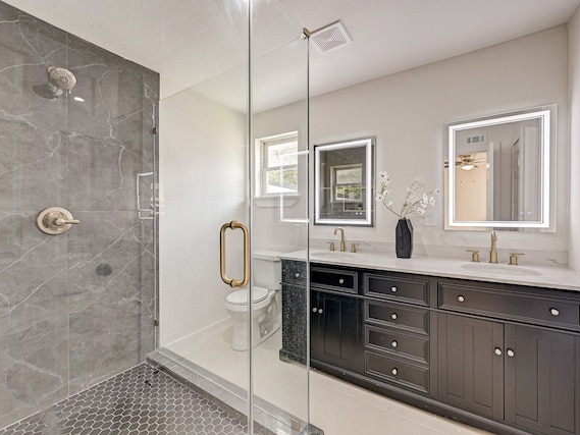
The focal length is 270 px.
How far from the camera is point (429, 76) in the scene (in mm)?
2141

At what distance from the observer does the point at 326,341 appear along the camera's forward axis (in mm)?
2007

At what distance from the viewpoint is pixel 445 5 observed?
1.53 meters

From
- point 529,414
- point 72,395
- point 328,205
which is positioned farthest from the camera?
point 328,205

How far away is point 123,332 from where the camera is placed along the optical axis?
1930 mm

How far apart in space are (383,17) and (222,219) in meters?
1.61

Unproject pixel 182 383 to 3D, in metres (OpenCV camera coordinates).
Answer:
(-0.68, 1.05, 1.72)

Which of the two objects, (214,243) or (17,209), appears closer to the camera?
(17,209)

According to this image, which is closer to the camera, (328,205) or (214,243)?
(214,243)

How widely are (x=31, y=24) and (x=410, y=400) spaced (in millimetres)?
3084

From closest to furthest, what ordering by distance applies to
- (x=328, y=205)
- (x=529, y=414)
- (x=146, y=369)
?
(x=529, y=414) → (x=146, y=369) → (x=328, y=205)

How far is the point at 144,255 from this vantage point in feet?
6.74

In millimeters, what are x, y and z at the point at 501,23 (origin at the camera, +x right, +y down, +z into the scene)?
(1294, -1189, 1678)

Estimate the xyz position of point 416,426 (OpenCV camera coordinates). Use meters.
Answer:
(0.71, 1.17, 1.53)

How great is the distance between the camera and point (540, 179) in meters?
1.79

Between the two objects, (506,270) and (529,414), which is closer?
(529,414)

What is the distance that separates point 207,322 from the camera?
6.90ft

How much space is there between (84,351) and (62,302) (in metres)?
0.36

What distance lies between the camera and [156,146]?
2116mm

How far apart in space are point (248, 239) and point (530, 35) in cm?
224

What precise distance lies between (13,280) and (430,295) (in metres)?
2.33

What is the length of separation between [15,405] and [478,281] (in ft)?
8.46

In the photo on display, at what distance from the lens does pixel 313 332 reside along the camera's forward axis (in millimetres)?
2075
